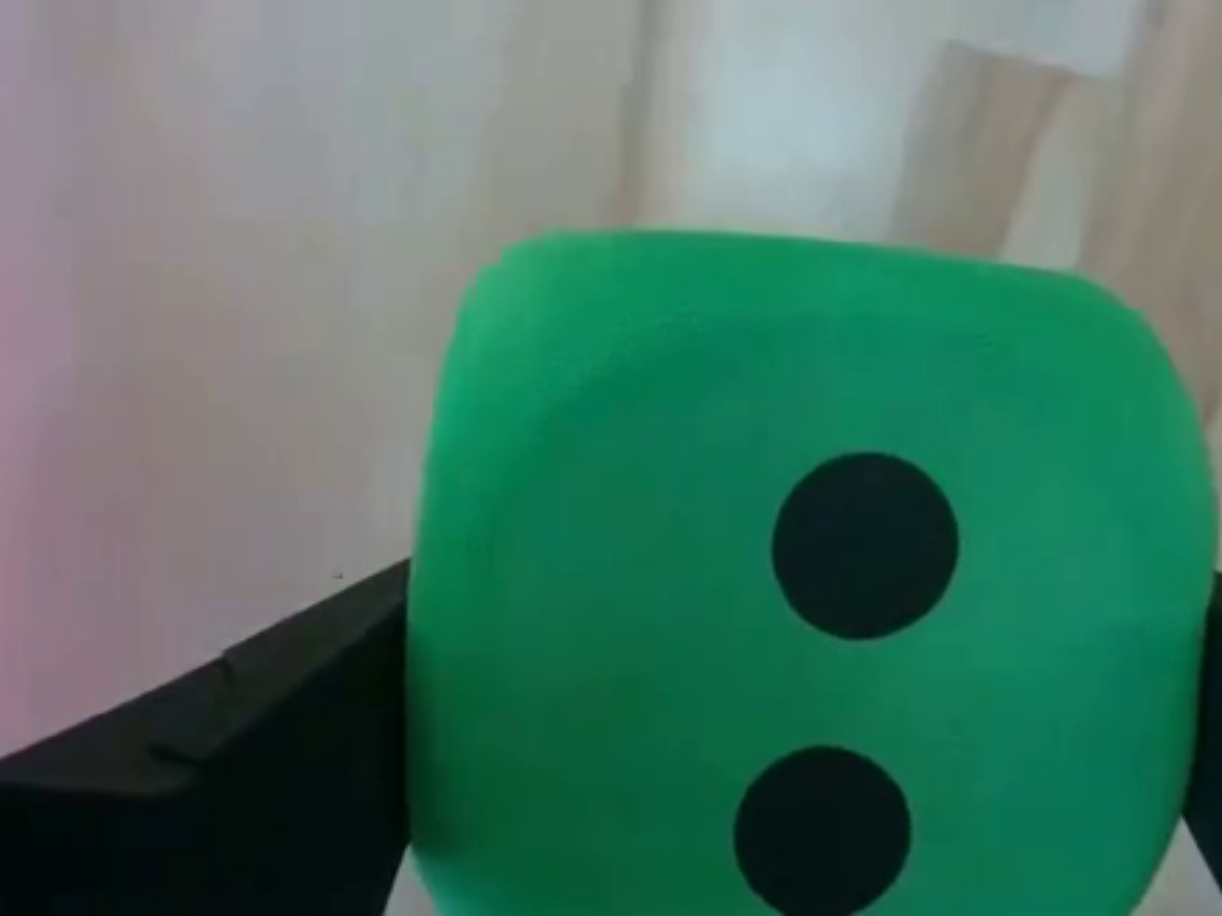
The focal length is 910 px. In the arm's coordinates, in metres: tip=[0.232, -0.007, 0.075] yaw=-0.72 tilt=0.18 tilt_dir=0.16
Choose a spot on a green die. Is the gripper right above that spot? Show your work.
Green die: at (810, 580)
Spot straight below the gripper: (793, 577)
Offset right in the picture ≈ -0.004 m
Offset up in the picture ≈ 0.011 m
Picture right, in the arm's axes = (cos(yaw), sin(yaw)) = (cos(-0.72), sin(-0.72)) = (0.752, -0.659)
Picture up, in the arm's axes = (-sin(yaw), cos(yaw)) = (0.659, 0.752)
Move = offset right × picture right + offset up × picture up = -0.004 × (0.752, -0.659) + 0.011 × (0.659, 0.752) = (0.004, 0.011) m
Target = tip + move = (0.232, -0.007) + (0.004, 0.011) = (0.236, 0.004) m
Length of the move = √(0.004² + 0.011²) = 0.012 m
Lined up (within 0.02 m)? 0.012 < 0.02, so yes
